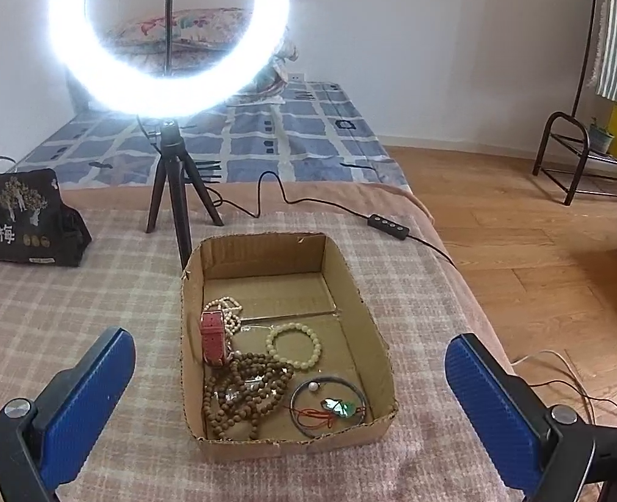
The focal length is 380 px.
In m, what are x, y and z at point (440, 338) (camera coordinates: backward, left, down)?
(-0.419, -0.157, 0.105)

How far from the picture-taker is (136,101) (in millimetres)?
374

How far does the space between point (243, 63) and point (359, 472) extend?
42.9 cm

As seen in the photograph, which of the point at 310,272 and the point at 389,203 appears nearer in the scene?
the point at 310,272

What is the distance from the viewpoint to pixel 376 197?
68.6 centimetres

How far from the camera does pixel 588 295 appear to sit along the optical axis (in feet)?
3.23

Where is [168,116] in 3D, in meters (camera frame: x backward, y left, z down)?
(-0.410, 0.169, -0.160)

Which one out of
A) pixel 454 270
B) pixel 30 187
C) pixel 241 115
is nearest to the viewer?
pixel 30 187

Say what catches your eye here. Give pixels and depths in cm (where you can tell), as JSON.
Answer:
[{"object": "pale bead bracelet", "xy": [293, 344]}, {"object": "black tripod", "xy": [178, 200], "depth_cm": 45.9}, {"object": "shallow cardboard box", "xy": [378, 349], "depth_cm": 33.6}, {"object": "black printed bag", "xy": [16, 224], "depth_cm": 42.4}, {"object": "red watch strap", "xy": [214, 341], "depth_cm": 33.5}, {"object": "white pearl string", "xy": [222, 306]}]

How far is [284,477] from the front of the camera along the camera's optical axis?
0.28 meters

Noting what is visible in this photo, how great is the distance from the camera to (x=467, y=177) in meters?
1.61

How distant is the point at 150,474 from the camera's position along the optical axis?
0.27m

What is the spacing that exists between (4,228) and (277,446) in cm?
49.3

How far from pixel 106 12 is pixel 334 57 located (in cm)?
104.8

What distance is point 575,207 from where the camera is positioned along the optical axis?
1.47 meters

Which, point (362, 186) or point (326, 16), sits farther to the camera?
point (326, 16)

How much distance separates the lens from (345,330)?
0.41 metres

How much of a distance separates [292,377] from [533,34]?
2.06m
